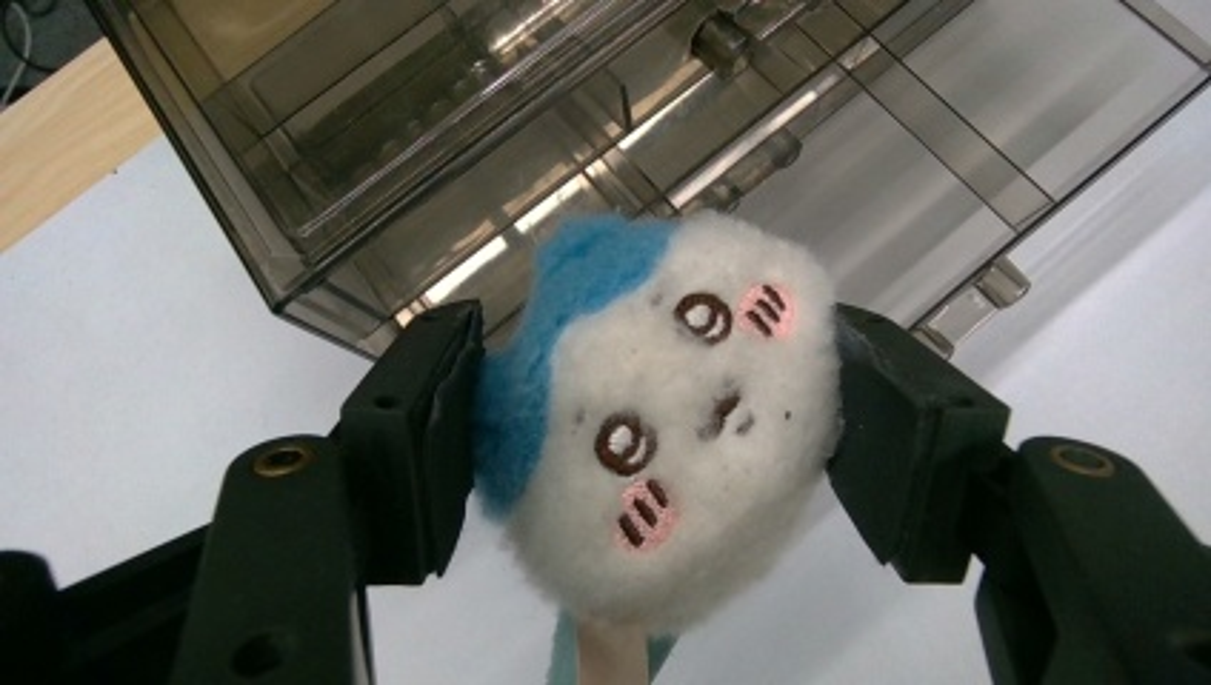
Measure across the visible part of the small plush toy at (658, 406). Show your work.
True size ≈ 5.4 cm
Edge pixels: (658, 224), (658, 635)
Size in pixels = 635 − 224 = 411 px
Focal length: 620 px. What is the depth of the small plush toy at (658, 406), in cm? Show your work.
Depth = focal length × true size / size in pixels = 620 × 5.4 / 411 = 8.1 cm
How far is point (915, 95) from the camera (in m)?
0.22
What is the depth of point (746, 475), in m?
0.07
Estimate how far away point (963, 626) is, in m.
0.17
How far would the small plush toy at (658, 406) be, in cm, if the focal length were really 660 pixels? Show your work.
Depth = focal length × true size / size in pixels = 660 × 5.4 / 411 = 8.7 cm
